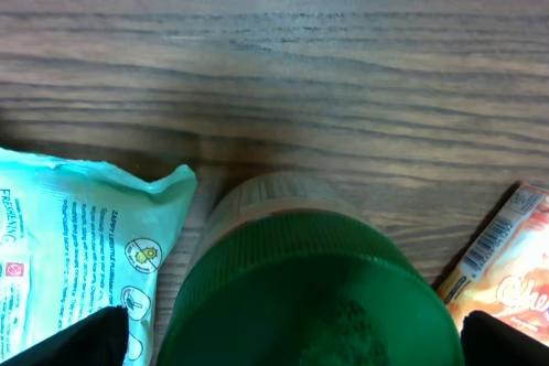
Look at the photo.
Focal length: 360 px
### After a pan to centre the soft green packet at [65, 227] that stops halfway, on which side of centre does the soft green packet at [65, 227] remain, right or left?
Left.

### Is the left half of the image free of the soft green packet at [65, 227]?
No.

